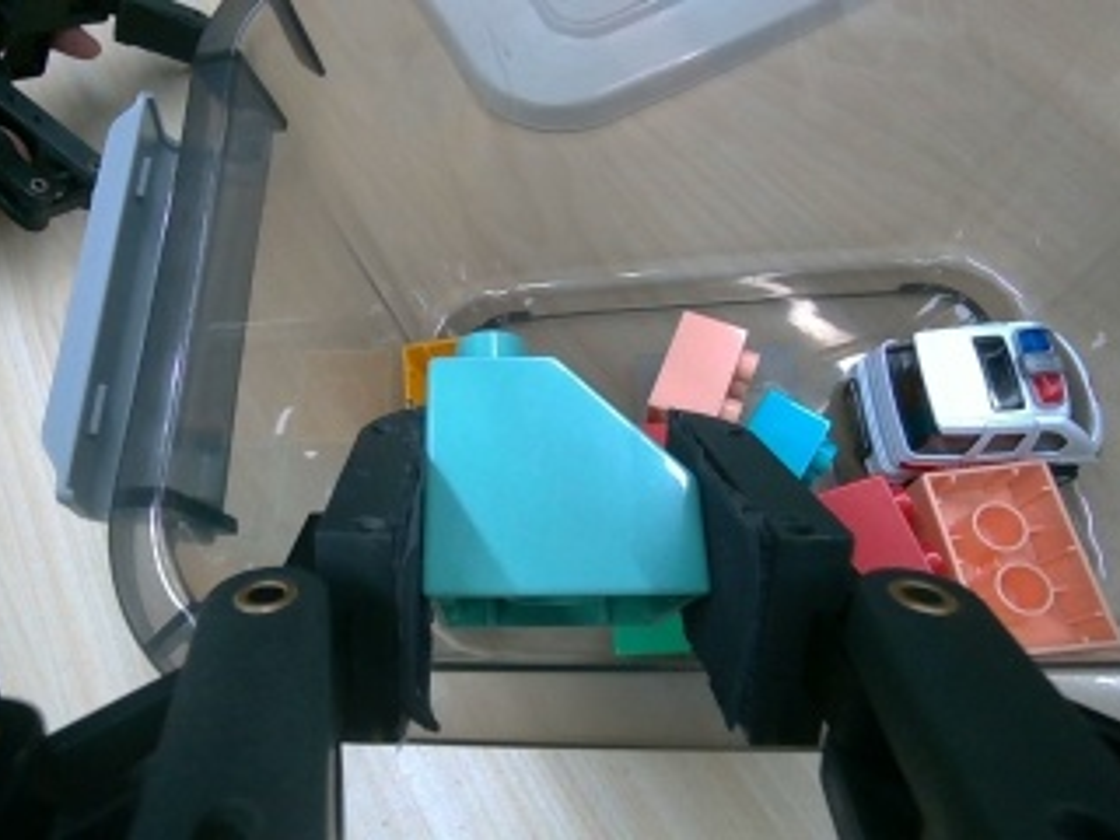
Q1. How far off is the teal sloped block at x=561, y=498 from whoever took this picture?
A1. 3.5 in.

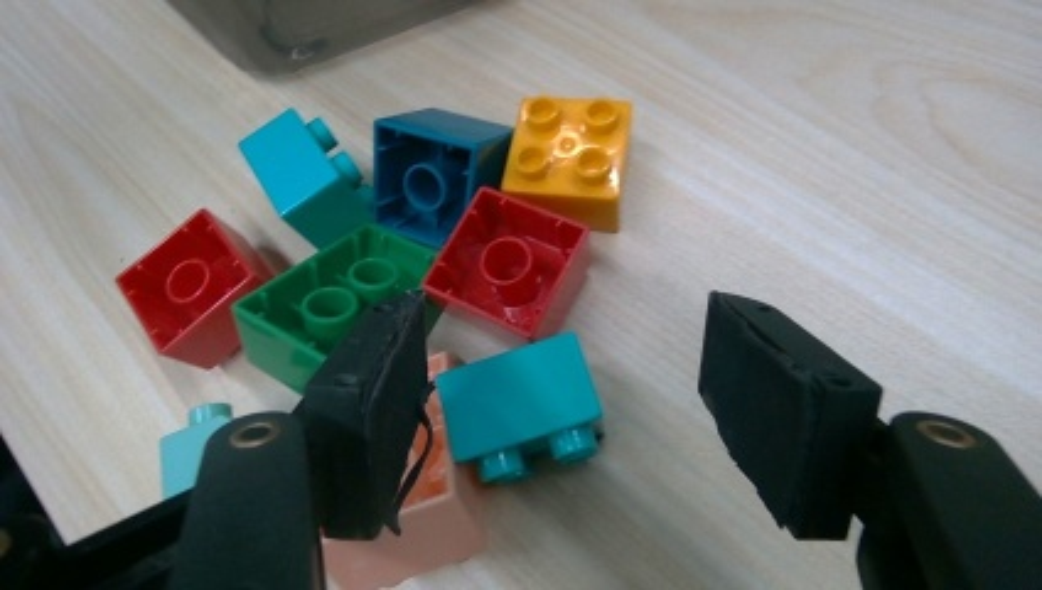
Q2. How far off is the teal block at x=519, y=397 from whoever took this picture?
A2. 4.6 in.

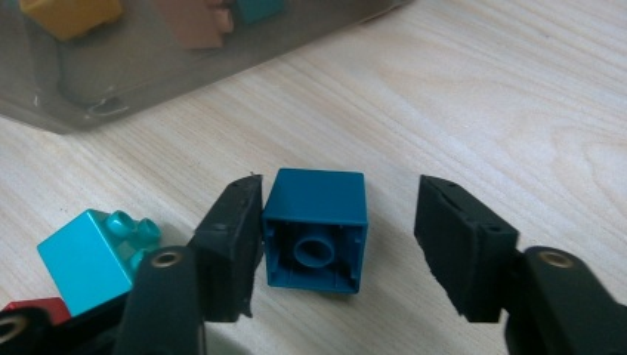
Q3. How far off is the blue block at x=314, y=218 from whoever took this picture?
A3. 3.3 in.

